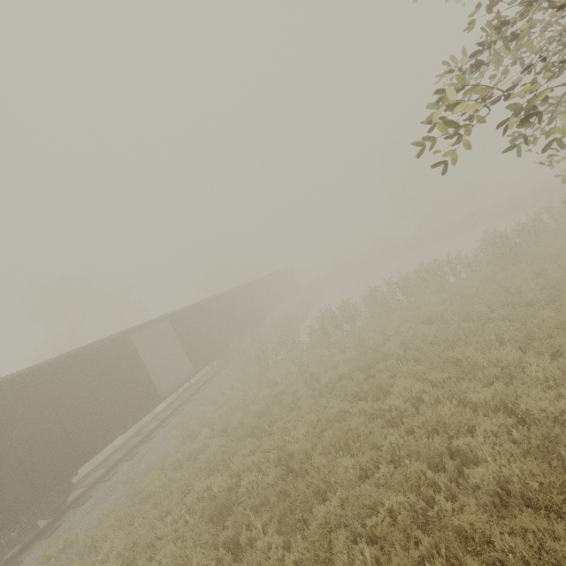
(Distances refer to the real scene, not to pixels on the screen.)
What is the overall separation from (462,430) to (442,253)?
26.8 m

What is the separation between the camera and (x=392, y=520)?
15.6 ft

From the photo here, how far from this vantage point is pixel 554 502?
3895mm

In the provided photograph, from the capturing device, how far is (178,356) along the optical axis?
1981 centimetres

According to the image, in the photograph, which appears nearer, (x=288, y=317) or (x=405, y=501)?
(x=405, y=501)

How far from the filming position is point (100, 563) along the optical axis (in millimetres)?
6945

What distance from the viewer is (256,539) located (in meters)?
5.74

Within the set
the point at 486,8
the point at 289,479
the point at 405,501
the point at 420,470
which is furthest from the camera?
the point at 289,479

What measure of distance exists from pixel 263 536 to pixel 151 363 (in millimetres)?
14204

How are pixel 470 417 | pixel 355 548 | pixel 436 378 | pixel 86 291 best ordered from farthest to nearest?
1. pixel 86 291
2. pixel 436 378
3. pixel 470 417
4. pixel 355 548

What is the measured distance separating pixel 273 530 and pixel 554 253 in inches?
549

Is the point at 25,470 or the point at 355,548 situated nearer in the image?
the point at 355,548

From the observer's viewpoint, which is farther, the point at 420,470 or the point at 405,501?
the point at 420,470

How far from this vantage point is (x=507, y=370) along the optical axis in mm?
6703

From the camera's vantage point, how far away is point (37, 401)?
30.3ft

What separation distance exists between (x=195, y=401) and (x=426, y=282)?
45.9ft

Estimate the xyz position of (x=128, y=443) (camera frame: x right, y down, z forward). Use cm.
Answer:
(-738, 768, 1354)
